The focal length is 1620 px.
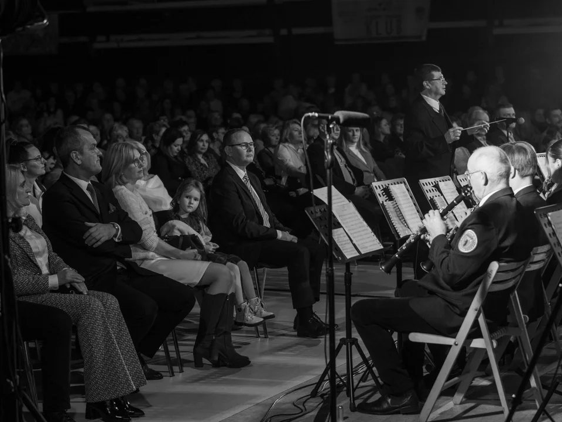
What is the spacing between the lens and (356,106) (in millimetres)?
23542

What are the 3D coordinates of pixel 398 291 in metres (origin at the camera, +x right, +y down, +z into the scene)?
(0.61, 0.42, 8.39)

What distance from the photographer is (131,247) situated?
359 inches

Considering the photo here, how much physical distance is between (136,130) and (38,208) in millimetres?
7932

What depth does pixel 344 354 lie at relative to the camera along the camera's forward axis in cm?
958

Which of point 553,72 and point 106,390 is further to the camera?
point 553,72

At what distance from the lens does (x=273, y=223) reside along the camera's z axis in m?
11.4

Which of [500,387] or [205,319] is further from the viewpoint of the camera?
[205,319]

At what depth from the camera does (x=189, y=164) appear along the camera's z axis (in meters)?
14.1

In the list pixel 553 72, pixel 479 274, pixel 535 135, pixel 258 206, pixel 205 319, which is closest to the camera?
pixel 479 274

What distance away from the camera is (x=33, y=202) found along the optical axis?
388 inches

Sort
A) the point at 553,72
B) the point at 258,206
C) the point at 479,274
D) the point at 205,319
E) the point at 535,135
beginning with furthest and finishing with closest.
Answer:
the point at 553,72
the point at 535,135
the point at 258,206
the point at 205,319
the point at 479,274

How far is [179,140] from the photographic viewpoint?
45.9 ft

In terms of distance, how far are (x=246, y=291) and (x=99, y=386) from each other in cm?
312

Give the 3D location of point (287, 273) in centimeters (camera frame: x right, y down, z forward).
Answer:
(6, 59, 1547)

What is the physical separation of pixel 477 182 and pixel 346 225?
0.84 m

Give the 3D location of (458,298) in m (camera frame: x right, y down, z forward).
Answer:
(0.77, 0.38, 7.02)

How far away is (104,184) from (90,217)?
1.27 m

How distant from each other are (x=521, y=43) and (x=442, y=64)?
1.35 metres

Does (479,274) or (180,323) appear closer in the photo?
(479,274)

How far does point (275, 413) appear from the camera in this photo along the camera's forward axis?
7.49m

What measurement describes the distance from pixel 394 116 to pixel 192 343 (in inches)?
405

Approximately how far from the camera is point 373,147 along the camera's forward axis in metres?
18.9
